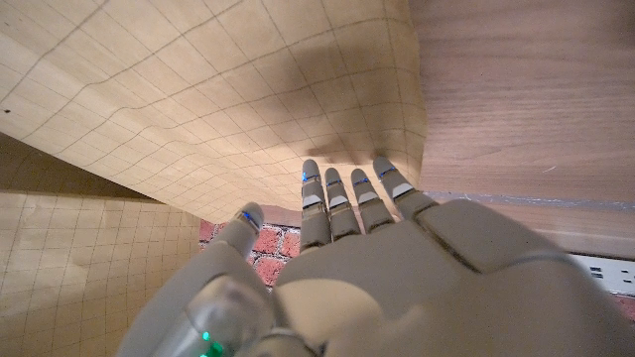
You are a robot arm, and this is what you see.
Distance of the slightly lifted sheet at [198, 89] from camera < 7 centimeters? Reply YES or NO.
NO
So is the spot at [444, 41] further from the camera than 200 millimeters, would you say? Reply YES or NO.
NO
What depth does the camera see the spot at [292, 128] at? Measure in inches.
6 inches
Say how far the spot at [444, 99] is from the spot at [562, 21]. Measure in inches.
2 inches
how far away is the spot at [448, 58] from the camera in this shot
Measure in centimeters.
11 centimeters
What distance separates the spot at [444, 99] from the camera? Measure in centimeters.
13 centimeters
